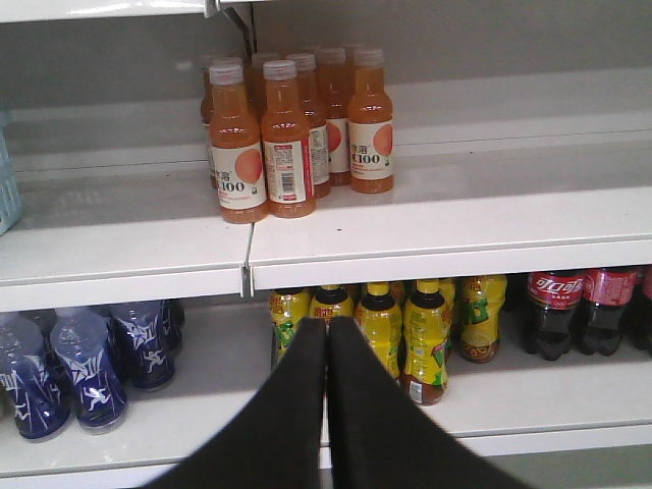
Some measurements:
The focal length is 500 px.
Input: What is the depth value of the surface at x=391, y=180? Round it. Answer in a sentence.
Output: It's about 75 centimetres away.
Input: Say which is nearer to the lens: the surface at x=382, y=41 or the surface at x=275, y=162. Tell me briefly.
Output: Looks like the surface at x=275, y=162.
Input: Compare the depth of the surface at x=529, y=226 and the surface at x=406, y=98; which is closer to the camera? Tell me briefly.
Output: The surface at x=529, y=226, it seems.
